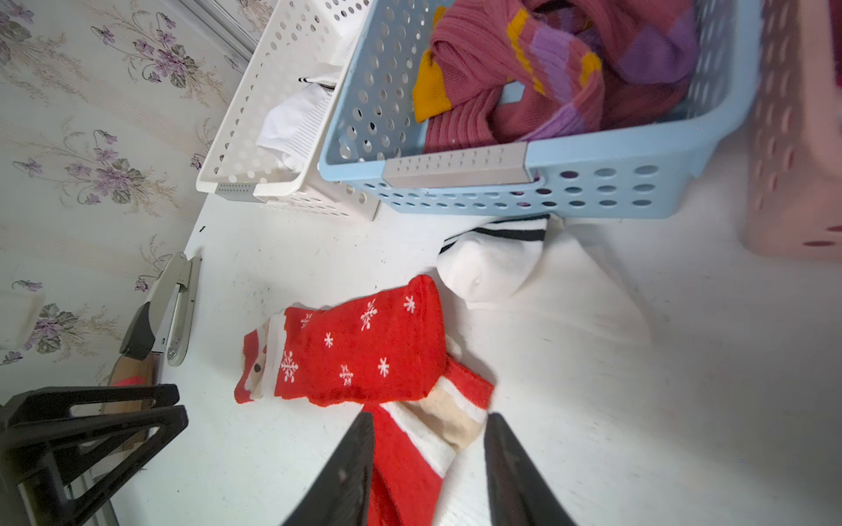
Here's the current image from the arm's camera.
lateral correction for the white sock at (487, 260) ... right
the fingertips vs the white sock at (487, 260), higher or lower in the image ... lower
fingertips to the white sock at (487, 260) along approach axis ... 92 millimeters
